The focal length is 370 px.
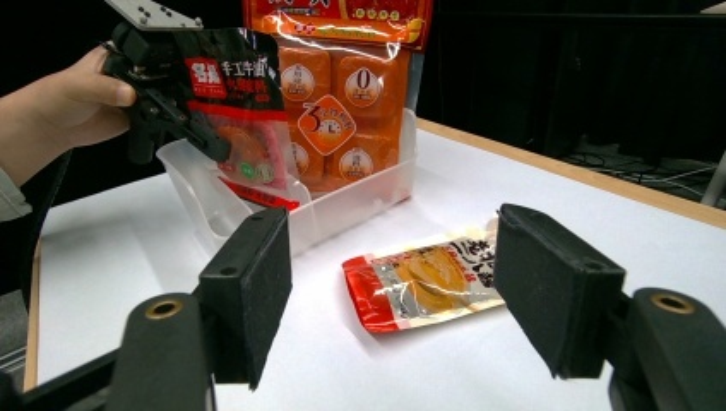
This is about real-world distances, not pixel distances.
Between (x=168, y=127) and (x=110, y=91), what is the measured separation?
2.12 inches

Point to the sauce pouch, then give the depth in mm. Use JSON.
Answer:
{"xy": [423, 278], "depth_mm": 278}

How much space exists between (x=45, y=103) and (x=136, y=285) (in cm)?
17.6

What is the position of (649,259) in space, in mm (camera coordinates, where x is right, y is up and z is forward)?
(235, -44, 302)

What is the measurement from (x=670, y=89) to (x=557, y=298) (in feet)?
7.012

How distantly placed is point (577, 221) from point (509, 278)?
30.9 centimetres

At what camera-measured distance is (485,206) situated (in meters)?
0.390

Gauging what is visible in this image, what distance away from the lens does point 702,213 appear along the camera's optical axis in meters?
0.369

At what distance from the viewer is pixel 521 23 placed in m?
1.113

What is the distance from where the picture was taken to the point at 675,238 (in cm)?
32.1

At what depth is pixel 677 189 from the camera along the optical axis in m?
1.583

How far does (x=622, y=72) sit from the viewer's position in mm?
1759

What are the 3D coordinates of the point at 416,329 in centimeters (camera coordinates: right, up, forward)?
(3.9, -8.8, 26.3)

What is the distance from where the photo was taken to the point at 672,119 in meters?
1.700

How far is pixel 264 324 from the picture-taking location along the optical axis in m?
0.078

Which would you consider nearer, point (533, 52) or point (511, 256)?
point (511, 256)

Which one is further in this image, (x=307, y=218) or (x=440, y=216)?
(x=440, y=216)

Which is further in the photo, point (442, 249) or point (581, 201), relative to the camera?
point (581, 201)
